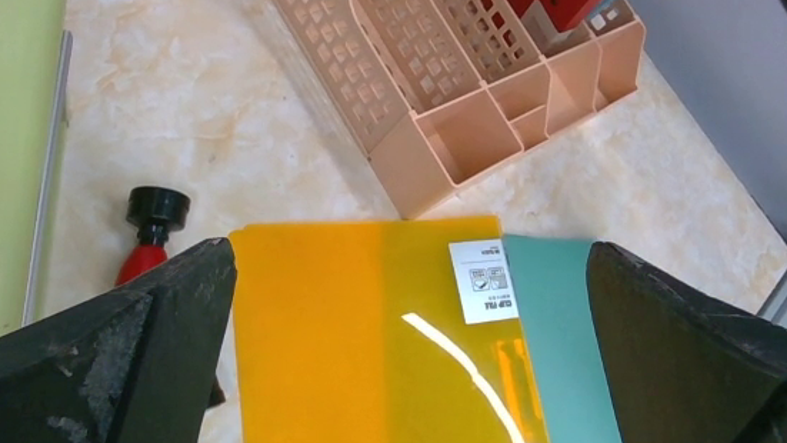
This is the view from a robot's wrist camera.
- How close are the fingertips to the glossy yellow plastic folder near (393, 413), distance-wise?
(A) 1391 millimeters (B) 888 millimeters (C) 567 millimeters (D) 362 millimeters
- (D) 362 millimeters
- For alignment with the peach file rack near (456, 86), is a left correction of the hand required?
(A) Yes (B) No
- (B) No
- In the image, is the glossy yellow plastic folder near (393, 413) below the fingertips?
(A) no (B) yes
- (B) yes
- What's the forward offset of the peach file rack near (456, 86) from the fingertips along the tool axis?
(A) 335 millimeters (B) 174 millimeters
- (A) 335 millimeters
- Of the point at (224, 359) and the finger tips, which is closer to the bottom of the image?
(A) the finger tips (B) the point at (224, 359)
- (B) the point at (224, 359)
